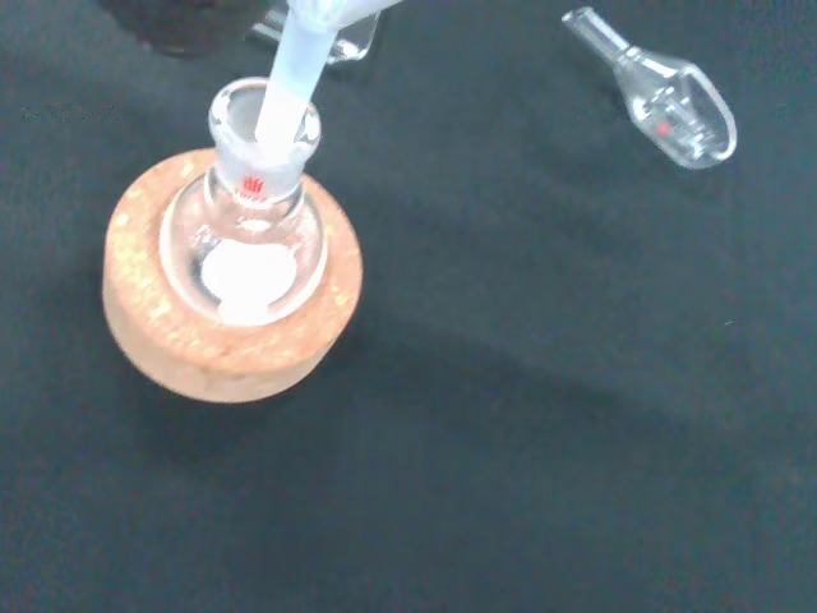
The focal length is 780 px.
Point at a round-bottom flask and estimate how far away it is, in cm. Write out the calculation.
Location: (252, 250)
Edges: (194, 180), (323, 235)
Apparent span = sqrt((323 - 194)**2 + (235 - 180)**2) = 140 px
Actual span ~ 4.1 cm
Distance from the camera = focal length * actual span / apparent span = 780 * 4.1 / 140 = 22.8 cm
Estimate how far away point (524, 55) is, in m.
0.382
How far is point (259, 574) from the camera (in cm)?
23.6
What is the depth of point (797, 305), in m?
0.382
